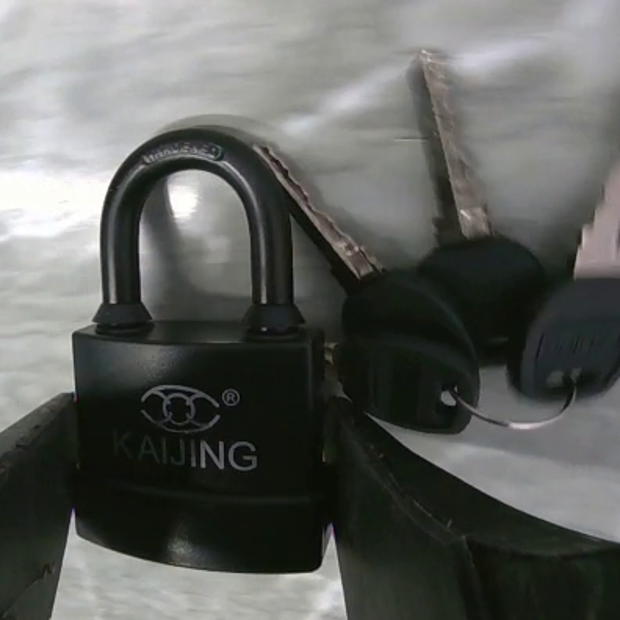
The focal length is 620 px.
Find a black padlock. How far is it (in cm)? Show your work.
Position in the image: (201, 414)
Opposite edges: (195, 127), (203, 568)
Span in the image = sqrt((203 - 195)**2 + (568 - 127)**2) = 441 px
True span ~ 8.7 cm
Depth = focal length * true span / span in the image = 620 * 8.7 / 441 = 12.2 cm
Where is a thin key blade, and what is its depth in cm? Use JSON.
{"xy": [600, 255], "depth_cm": 11.7}
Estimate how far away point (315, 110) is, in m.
0.118
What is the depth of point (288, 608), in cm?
19.8
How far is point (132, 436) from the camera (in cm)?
12.7
